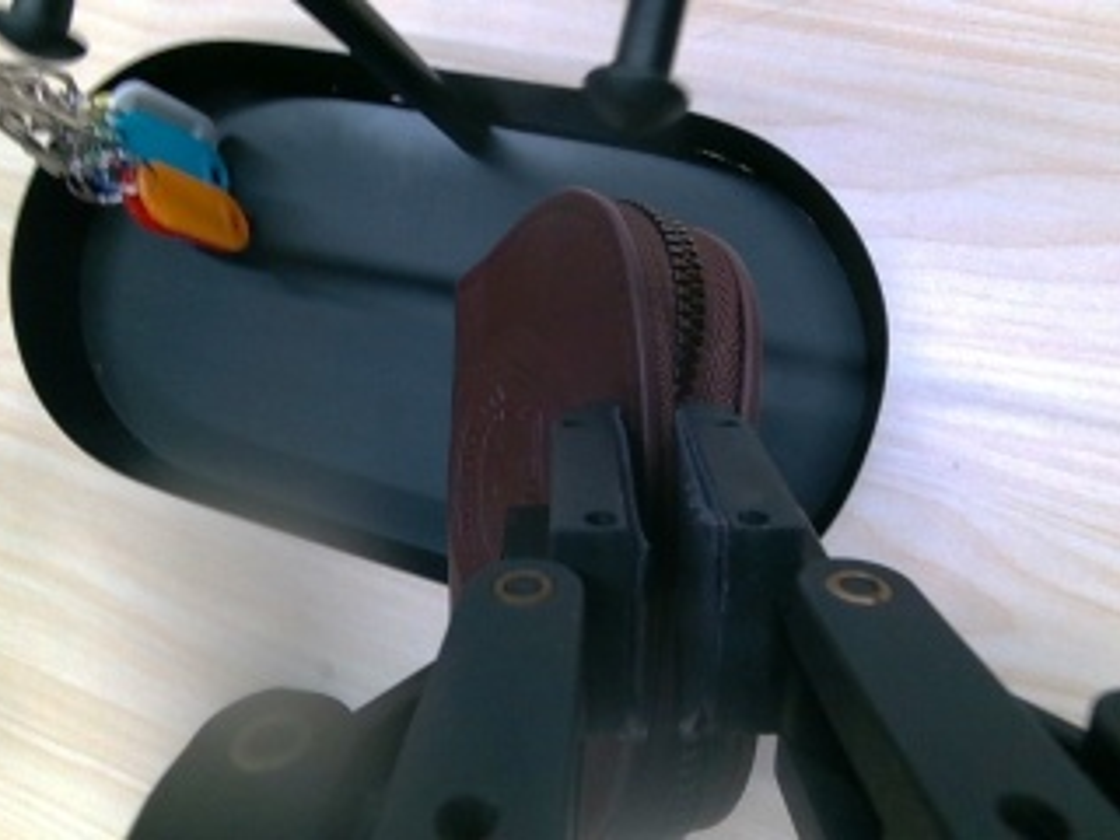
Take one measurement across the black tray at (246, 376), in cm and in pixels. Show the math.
Actual size ≈ 16.1 cm
Edges: (409, 568), (485, 80)
Size in pixels = √((485 − 409)² + (568 − 80)²) = 494 px
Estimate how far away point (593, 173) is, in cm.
25.1
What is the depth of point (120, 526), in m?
0.287
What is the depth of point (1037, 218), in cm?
22.4
